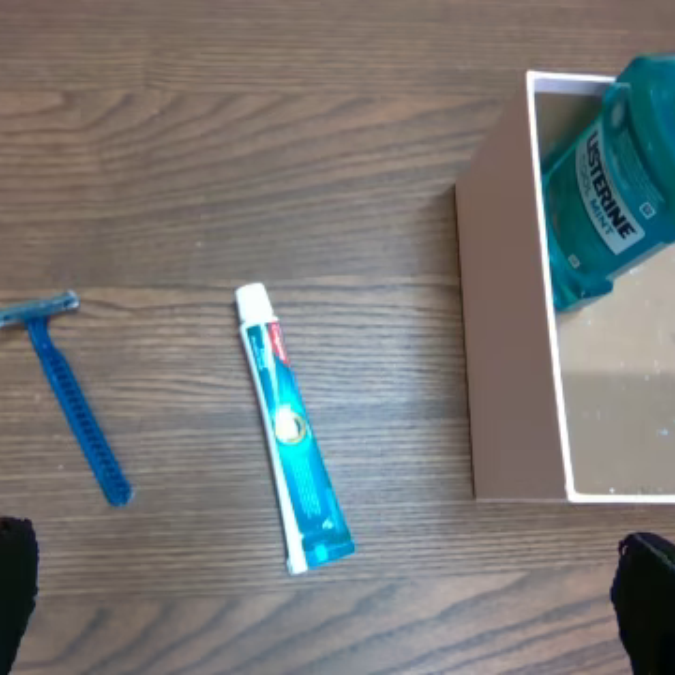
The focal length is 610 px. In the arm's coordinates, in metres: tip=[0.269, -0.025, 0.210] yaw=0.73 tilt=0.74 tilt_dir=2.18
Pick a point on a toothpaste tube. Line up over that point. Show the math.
Toothpaste tube: pixel (314, 524)
Going straight down, the gripper lands at: (270, 523)
Gap right in the picture ≈ 0.021 m
Gap up in the picture ≈ 0.000 m
Picture right, in the arm's axes = (cos(yaw), sin(yaw)) = (cos(0.73), sin(0.73)) = (0.745, 0.667)
Picture up, in the arm's axes = (-sin(yaw), cos(yaw)) = (-0.667, 0.745)
Move = gap right * picture right + gap up * picture up = 0.021 * (0.745, 0.667) + 0.000 * (-0.667, 0.745) = (0.016, 0.014) m
New position = tip + move = (0.269, -0.025) + (0.016, 0.014) = (0.285, -0.011) m
Length of the move = sqrt(0.016^2 + 0.014^2) = 0.021 m
Lined up before moving (within 0.02 m)? 0.021 >= 0.02, so no
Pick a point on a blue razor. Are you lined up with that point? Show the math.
Blue razor: pixel (30, 312)
Going straight down, the gripper lands at: (270, 523)
Gap right in the picture ≈ -0.124 m
Gap up in the picture ≈ 0.100 m
Picture right, in the arm's axes = (cos(yaw), sin(yaw)) = (cos(0.73), sin(0.73)) = (0.745, 0.667)
Picture up, in the arm's axes = (-sin(yaw), cos(yaw)) = (-0.667, 0.745)
Move = gap right * picture right + gap up * picture up = -0.124 * (0.745, 0.667) + 0.100 * (-0.667, 0.745) = (-0.159, -0.008) m
New position = tip + move = (0.269, -0.025) + (-0.159, -0.008) = (0.110, -0.033) m
Length of the move = sqrt((-0.159)^2 + (-0.008)^2) = 0.159 m
Lined up (within 0.02 m)? 0.159 >= 0.02, so no
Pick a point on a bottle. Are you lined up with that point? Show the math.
Bottle: pixel (647, 184)
Going straight down, the gripper lands at: (270, 523)
Gap right in the picture ≈ 0.143 m
Gap up in the picture ≈ 0.133 m
Picture right, in the arm's axes = (cos(yaw), sin(yaw)) = (cos(0.73), sin(0.73)) = (0.745, 0.667)
Picture up, in the arm's axes = (-sin(yaw), cos(yaw)) = (-0.667, 0.745)
Move = gap right * picture right + gap up * picture up = 0.143 * (0.745, 0.667) + 0.133 * (-0.667, 0.745) = (0.018, 0.194) m
New position = tip + move = (0.269, -0.025) + (0.018, 0.194) = (0.287, 0.169) m
Length of the move = sqrt(0.018^2 + 0.194^2) = 0.195 m
Lined up (within 0.02 m)? 0.195 >= 0.02, so no
